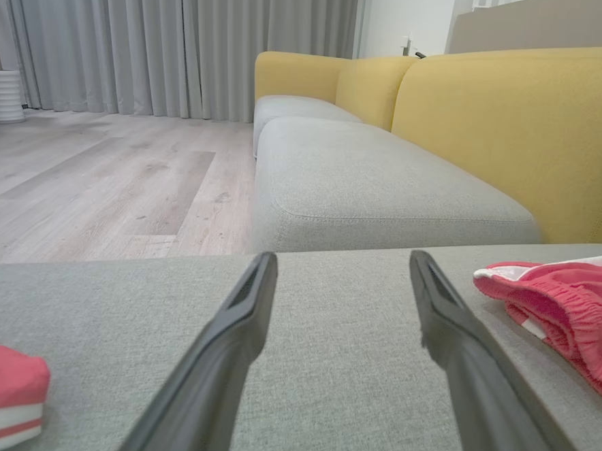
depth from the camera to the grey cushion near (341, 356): 8.2 inches
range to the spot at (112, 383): 7.5 inches
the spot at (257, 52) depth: 129.4 inches
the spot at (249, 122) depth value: 137.5 inches
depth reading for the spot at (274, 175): 28.9 inches
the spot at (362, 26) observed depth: 118.6 inches
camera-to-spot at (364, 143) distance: 39.4 inches
